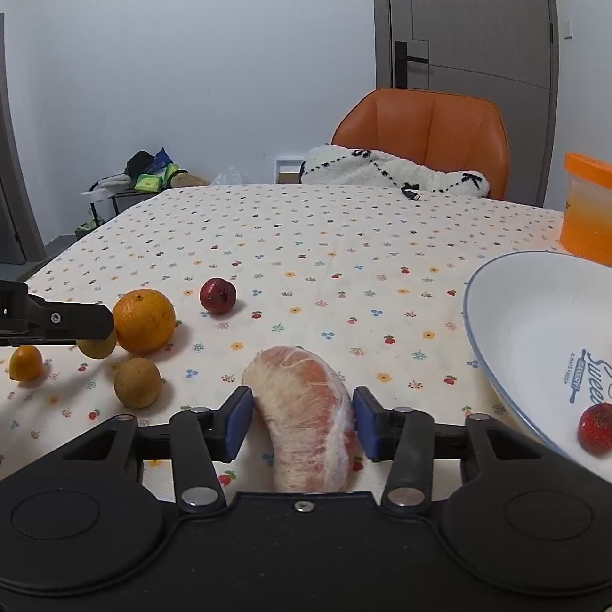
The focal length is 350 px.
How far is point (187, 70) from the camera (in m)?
1.41
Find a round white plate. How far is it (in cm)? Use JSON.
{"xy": [543, 317], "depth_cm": 20.1}
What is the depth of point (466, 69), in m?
1.17
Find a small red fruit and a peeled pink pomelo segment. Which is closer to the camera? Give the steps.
Small red fruit: at (217, 294), depth ≈ 22.7 cm
Peeled pink pomelo segment: at (303, 402), depth ≈ 12.3 cm
Depths: 12.3 < 22.7
Closer: peeled pink pomelo segment
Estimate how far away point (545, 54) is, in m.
0.99
